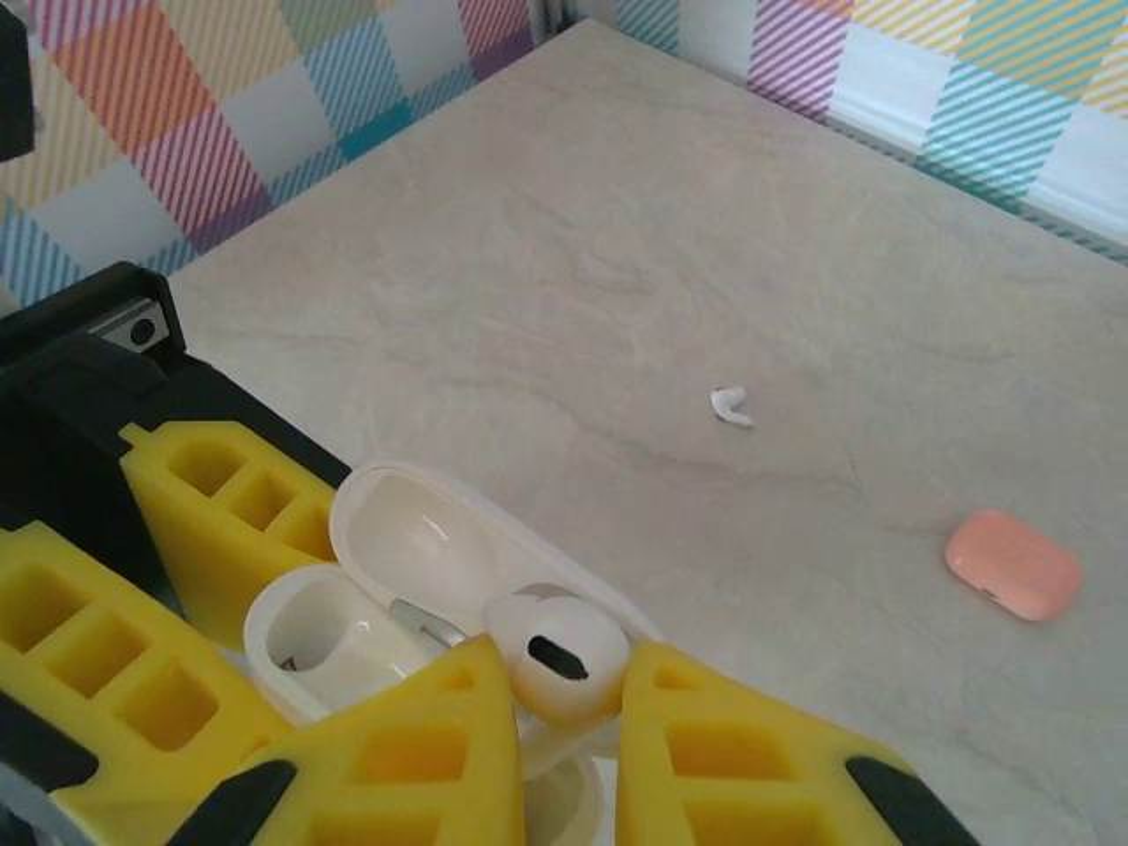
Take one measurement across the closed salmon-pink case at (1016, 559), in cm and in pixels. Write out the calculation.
True size ~ 4.5 cm
Opposite edges: (991, 598), (1036, 530)
Size in pixels = sqrt((1036 - 991)**2 + (598 - 530)**2) = 82 px
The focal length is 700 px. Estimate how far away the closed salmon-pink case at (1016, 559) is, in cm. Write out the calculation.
Distance = focal length * true size / size in pixels = 700 * 4.5 / 82 = 38.4 cm
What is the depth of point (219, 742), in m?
0.097
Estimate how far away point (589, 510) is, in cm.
42.9
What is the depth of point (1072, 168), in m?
0.482
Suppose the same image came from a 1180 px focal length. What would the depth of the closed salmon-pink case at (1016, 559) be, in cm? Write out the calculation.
Distance = focal length * true size / size in pixels = 1180 * 4.5 / 82 = 64.8 cm
